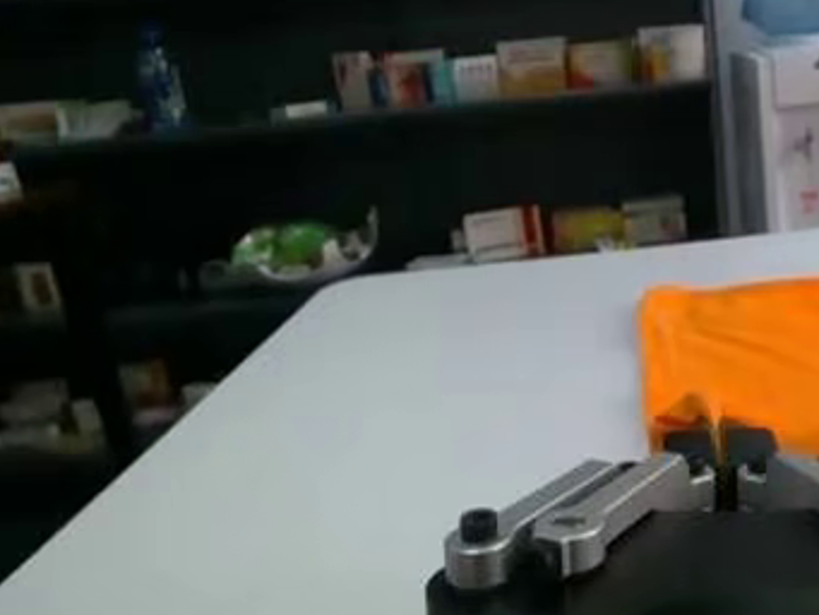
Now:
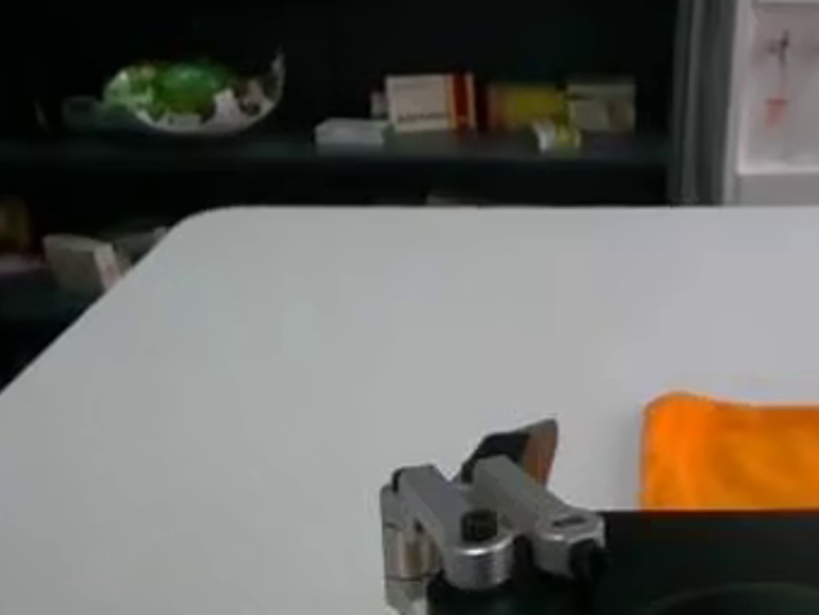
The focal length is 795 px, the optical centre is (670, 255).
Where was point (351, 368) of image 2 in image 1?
[455, 352]
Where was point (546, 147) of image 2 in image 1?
hidden
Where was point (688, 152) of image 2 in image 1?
hidden
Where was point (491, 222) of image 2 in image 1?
[552, 266]
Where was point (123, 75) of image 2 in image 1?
[248, 238]
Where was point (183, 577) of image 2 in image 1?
[356, 456]
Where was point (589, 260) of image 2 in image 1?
[627, 280]
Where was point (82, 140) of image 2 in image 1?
[215, 298]
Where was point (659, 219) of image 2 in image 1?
[682, 251]
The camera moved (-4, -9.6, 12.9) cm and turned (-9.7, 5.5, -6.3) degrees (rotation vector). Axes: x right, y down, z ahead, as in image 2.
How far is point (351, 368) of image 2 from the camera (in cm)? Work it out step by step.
Same point in image 1: (455, 352)
Lens distortion: small
Corrected for the turn = (455, 352) rotated by (9.7, -5.5, 6.3) degrees = (369, 189)
Parallax in y = 189 - 368 = -179 px
Pixels from centre = 189 - 255 = -66 px
Depth = (focal length · move down - pixels from centre · move ahead) / parallax = (795 · (-9.6) - (-66) · 12.9) / (-179) = (-7632 - (-851.4)) / (-179) = -6780.6 / (-179) = 37.9 cm
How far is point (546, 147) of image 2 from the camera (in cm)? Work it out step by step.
Same point in image 1: hidden, so can't triangulate
Estimated depth ≈ 155.6 cm
